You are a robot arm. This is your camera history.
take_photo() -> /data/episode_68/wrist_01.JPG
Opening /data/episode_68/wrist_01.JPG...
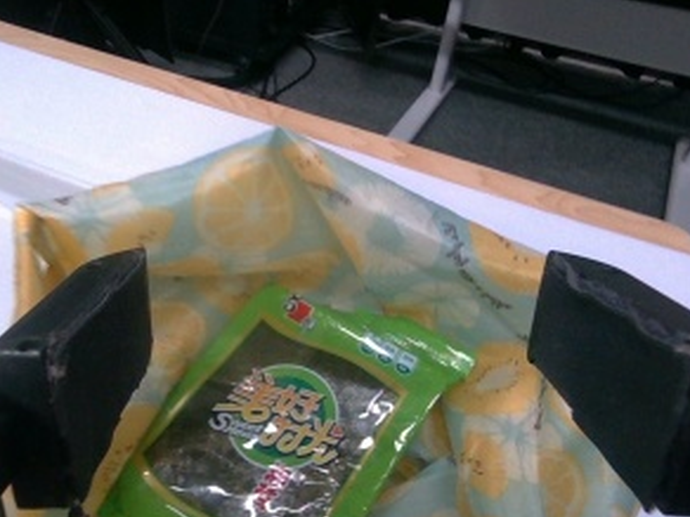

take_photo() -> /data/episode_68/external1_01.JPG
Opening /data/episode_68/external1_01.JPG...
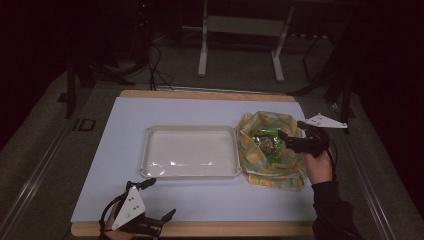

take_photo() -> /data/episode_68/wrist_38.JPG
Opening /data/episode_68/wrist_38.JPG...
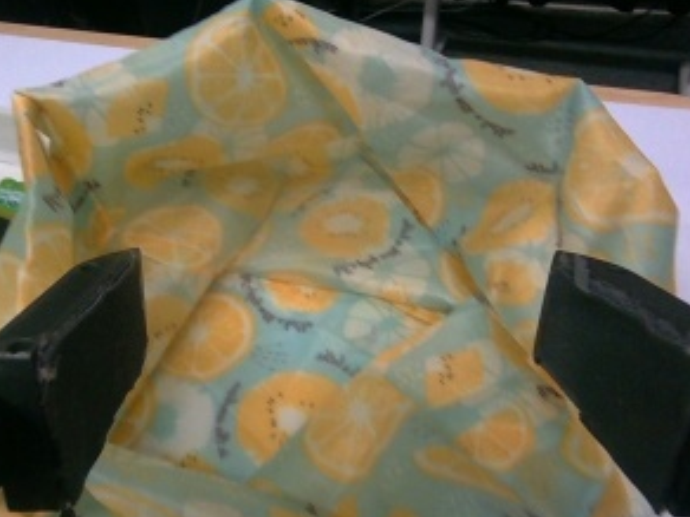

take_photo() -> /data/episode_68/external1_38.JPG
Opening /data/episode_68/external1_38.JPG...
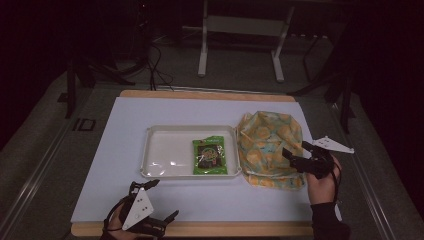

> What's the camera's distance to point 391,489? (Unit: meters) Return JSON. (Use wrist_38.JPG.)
{"result_m": 0.170}
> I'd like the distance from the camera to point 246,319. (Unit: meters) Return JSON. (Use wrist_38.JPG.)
{"result_m": 0.248}
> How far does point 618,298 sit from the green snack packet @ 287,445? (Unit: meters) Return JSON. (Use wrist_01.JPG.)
{"result_m": 0.173}
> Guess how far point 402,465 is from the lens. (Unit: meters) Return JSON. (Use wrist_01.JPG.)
{"result_m": 0.237}
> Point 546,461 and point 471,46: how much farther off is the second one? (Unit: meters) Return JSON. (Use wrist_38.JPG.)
{"result_m": 1.712}
